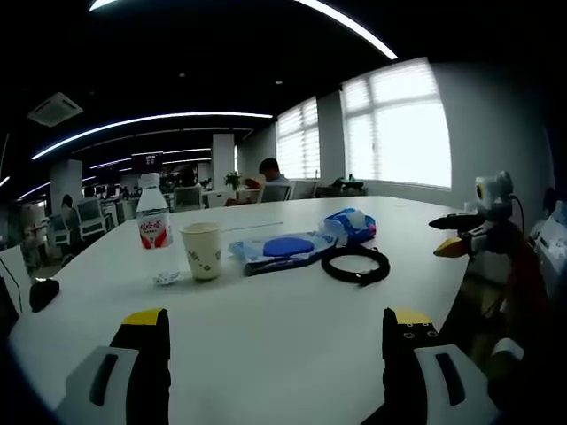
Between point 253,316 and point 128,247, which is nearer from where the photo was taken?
point 253,316

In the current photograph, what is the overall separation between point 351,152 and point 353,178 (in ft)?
2.22

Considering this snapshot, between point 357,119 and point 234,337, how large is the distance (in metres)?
3.30

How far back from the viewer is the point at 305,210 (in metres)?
0.94

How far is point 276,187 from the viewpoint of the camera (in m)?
2.08

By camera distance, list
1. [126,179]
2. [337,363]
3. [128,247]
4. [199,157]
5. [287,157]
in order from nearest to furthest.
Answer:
[337,363] → [128,247] → [126,179] → [287,157] → [199,157]

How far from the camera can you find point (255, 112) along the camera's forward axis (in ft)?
14.56

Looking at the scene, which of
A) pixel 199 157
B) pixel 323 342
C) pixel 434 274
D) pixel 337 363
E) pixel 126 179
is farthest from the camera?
pixel 199 157

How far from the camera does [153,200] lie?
9.16 inches

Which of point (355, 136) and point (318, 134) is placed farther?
point (318, 134)

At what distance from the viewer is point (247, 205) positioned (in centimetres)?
118.4

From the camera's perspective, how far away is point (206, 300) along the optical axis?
0.763 feet

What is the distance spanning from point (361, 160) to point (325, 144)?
0.96 metres

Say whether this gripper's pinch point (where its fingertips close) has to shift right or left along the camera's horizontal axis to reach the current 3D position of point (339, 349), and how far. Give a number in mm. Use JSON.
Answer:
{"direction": "right", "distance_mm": 60}

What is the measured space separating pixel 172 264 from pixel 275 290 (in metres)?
0.17

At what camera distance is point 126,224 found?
2.550ft

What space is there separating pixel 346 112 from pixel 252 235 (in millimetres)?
3237

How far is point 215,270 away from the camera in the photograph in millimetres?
291

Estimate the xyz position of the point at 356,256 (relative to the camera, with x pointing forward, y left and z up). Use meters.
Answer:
(0.368, -0.158, -0.065)

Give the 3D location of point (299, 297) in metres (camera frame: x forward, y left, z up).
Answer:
(0.246, -0.025, -0.099)

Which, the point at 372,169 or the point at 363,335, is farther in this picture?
the point at 372,169

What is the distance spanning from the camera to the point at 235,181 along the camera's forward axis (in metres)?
4.02

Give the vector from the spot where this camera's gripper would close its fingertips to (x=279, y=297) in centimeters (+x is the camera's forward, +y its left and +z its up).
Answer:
(12.3, 0.0, -4.9)

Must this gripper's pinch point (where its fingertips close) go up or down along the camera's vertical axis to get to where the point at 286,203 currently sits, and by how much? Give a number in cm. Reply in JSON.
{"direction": "up", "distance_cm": 19.7}

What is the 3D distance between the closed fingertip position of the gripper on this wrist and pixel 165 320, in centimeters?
7.7

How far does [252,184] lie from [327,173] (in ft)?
5.37

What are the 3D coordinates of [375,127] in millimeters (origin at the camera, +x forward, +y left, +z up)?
(2277, -1412, 1459)
